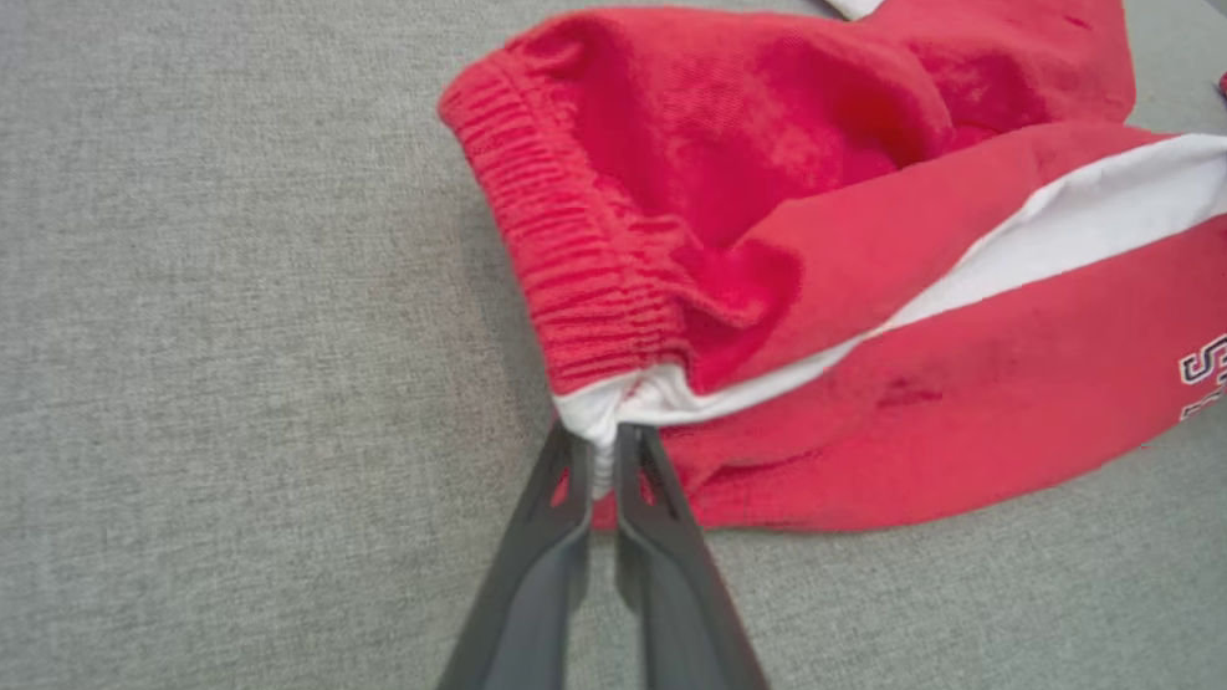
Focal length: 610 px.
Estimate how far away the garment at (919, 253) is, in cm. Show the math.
Actual span ≈ 13.7 cm
Opposite edges: (828, 20), (1014, 493)
Apparent span = √((1014 - 828)² + (493 - 20)²) = 508 px
Distance = focal length · actual span / apparent span = 610 · 13.7 / 508 = 16.5 cm
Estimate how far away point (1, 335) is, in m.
0.125
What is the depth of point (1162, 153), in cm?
18.4
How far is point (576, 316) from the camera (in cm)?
10.7
